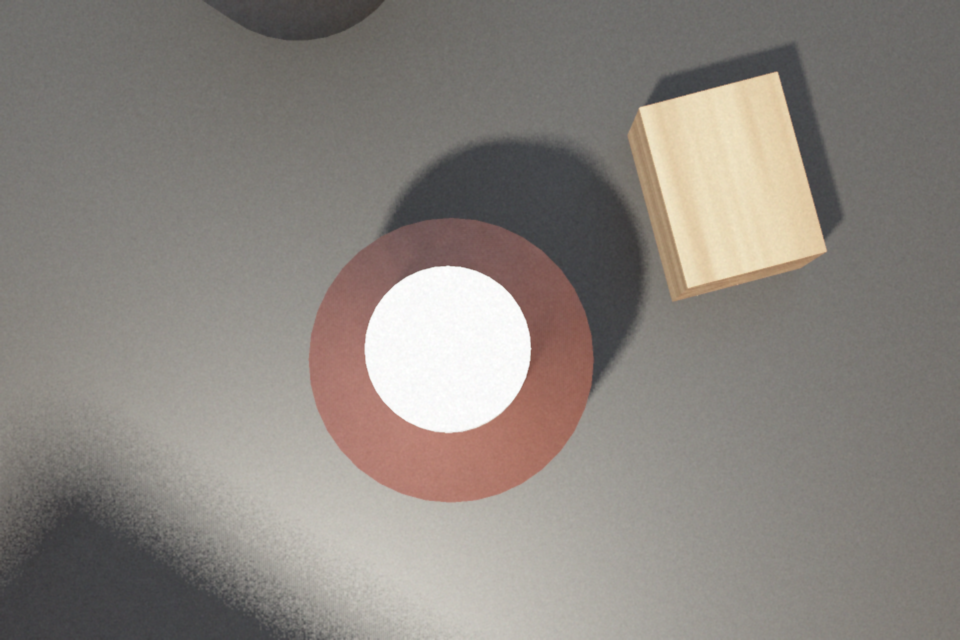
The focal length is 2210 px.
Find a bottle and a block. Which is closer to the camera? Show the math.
Bottle: at (451, 360), depth ≈ 40.1 cm
Block: at (725, 186), depth ≈ 49.6 cm
Comparison: 40.1 < 49.6
Answer: bottle
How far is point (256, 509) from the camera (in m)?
0.532
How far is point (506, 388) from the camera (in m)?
0.400
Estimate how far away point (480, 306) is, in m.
0.402
